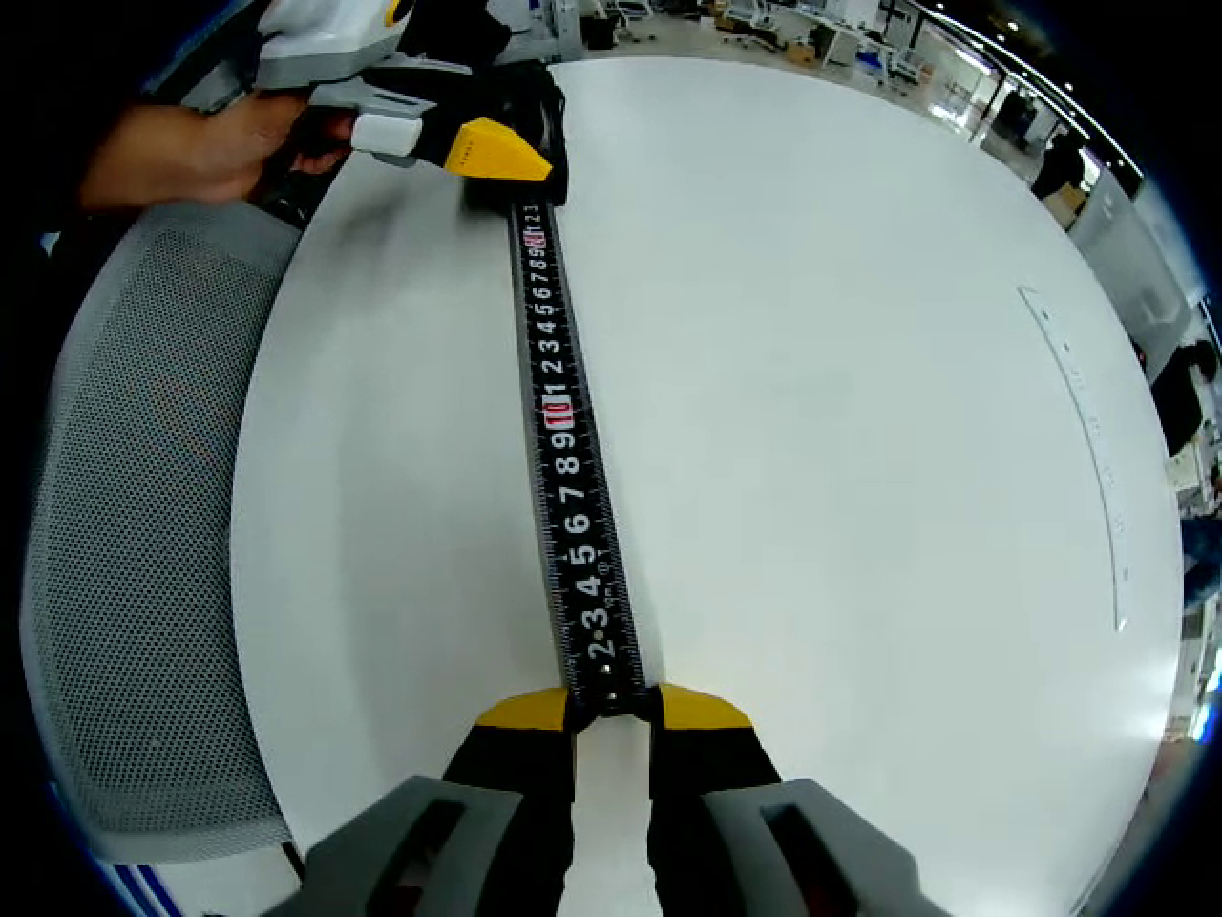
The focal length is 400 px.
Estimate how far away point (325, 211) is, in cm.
20.5
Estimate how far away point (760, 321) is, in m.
0.157
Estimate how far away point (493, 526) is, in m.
0.140
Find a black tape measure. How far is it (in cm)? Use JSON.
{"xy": [583, 568], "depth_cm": 11.5}
